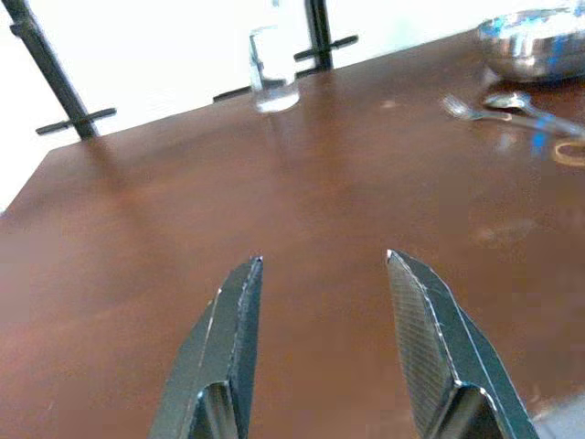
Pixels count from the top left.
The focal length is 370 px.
(1) how far away is pixel (x=171, y=189) from the camera in this shot
[a] 43.2 cm
[b] 20.4 cm
[c] 9.7 cm
Solution: a
(2) Camera-to-fork near (x=473, y=114) range?
[a] 61.9 cm
[b] 42.5 cm
Solution: b
(3) Looking at this photo, what's the depth of pixel (x=441, y=219)?
[a] 28.8 cm
[b] 20.3 cm
Solution: a
